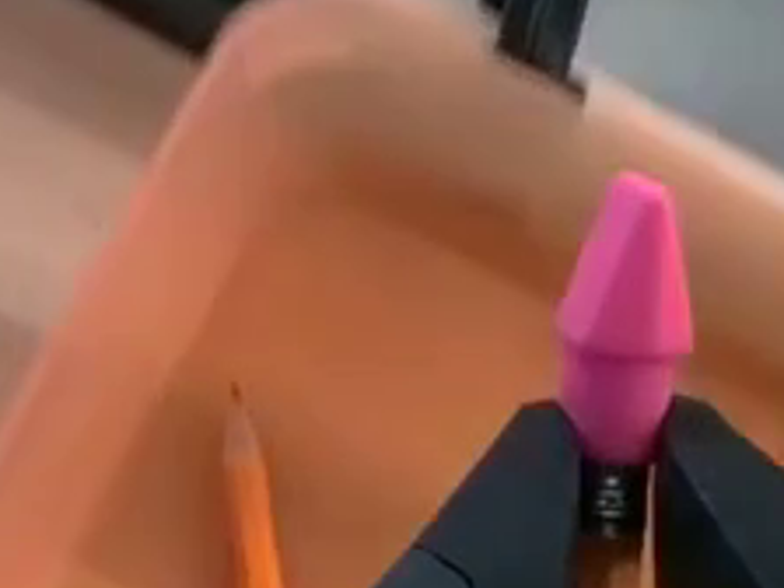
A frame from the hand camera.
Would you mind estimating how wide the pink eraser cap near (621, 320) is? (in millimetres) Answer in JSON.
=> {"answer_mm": 12}
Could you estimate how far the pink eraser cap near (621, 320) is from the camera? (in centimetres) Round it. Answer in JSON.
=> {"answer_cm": 10}
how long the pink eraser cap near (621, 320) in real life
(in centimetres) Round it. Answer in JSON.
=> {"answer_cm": 3}
